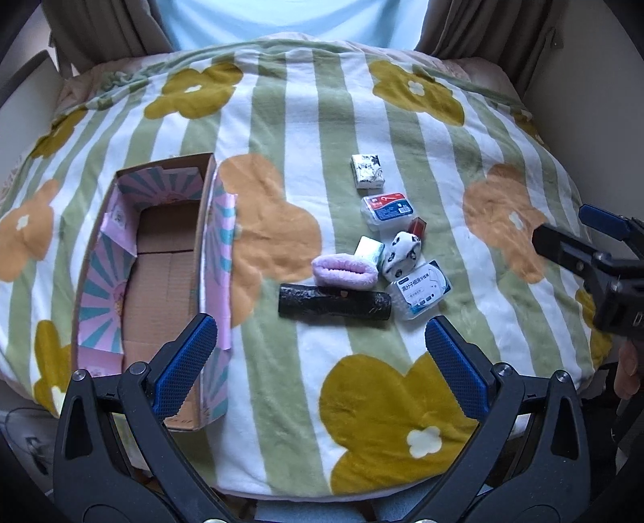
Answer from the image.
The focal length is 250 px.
What's the distance from my viewpoint to the point at x=223, y=320?
(A) 0.57 m
(B) 1.17 m
(C) 2.42 m
(D) 0.28 m
=> D
Let me know the depth of the point at x=476, y=242.
(A) 0.75 m
(B) 0.39 m
(C) 0.10 m
(D) 0.20 m
=> B
From this vantage point, how far off is the point at x=407, y=370?
(A) 0.27 m
(B) 0.42 m
(C) 0.17 m
(D) 0.11 m
=> A
If I'm looking through this camera, how far away is the point at x=192, y=218?
(A) 0.34 m
(B) 0.17 m
=> A
Could you estimate how far the point at x=219, y=399 is from the camera?
(A) 0.22 m
(B) 0.14 m
=> A
Work out how far the point at x=232, y=303 is from the camera's viewpoint.
(A) 0.30 m
(B) 0.42 m
=> A
How far apart, point to point, are the point at x=219, y=399 and the point at x=232, y=303?
(A) 0.56 m
(B) 0.27 m
(C) 0.06 m
(D) 0.13 m
=> D
How far is the point at x=446, y=186 from me, looking through this camera?
(A) 0.30 m
(B) 0.61 m
(C) 0.43 m
=> C
